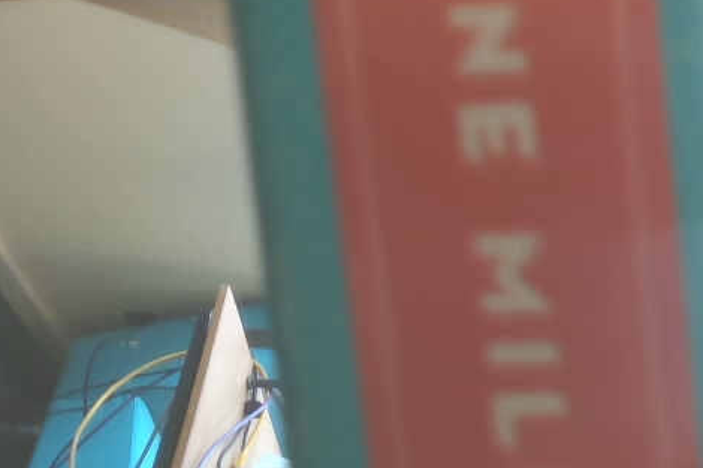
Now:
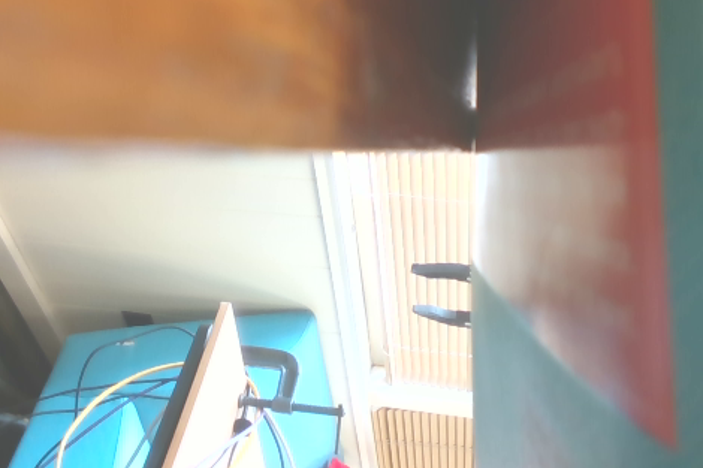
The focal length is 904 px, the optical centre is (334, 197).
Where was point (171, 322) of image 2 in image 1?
[173, 317]
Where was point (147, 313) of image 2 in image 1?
[149, 311]
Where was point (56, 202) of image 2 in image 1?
[47, 208]
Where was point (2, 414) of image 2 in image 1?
[13, 425]
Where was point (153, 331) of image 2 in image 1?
[156, 327]
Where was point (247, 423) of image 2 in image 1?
[257, 404]
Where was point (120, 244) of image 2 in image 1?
[115, 244]
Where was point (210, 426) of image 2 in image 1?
[218, 412]
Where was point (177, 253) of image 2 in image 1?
[173, 248]
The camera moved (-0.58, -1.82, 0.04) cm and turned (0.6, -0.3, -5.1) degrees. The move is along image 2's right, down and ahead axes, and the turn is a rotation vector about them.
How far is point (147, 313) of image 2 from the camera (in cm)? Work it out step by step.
In image 1: (149, 311)
Lens distortion: small
Corrected for the turn = (149, 311) rotated by (-0.6, 0.3, 5.1) degrees = (144, 304)
Disparity in y = 304 - 313 = -9 px, too small to triangulate
Estimated depth ≈ 201.0 cm
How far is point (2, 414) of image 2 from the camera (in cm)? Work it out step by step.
In image 1: (13, 425)
Lens distortion: small
Corrected for the turn = (13, 425) rotated by (-0.6, 0.3, 5.1) degrees = (-2, 405)
Disparity in y = 405 - 414 = -9 px, too small to triangulate
Estimated depth ≈ 198.6 cm
